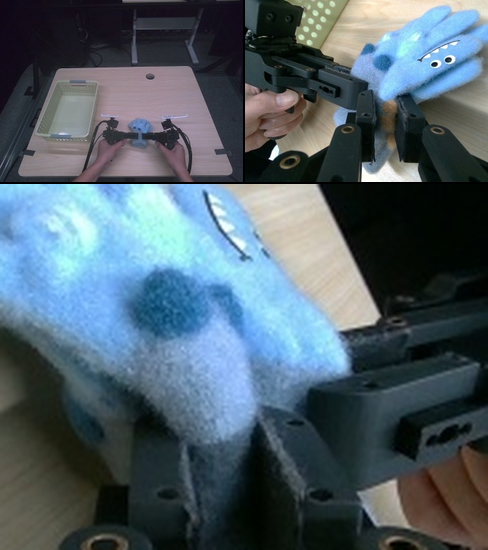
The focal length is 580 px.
**Question:** Looking at this photo, is the glove seen at (111,286) farther from the camera than point (86,484)?
**Answer:** No.

**Question:** what depth is point (382,468) at
Round it.
**Answer:** 13 centimeters.

**Question:** From the camera, how far is point (433,524)? Round it.
**Answer:** 22 centimeters.

**Question:** Tell me the distance between point (467,452) and the glove seen at (111,286). Round it.
**Answer:** 15 centimeters.

**Question:** Say which is nearer to the lens: point (467,452) or point (473,409).
**Answer:** Point (473,409).

**Question:** Which is nearer in depth, point (332,286) or point (1,385)?
**Answer:** Point (1,385).

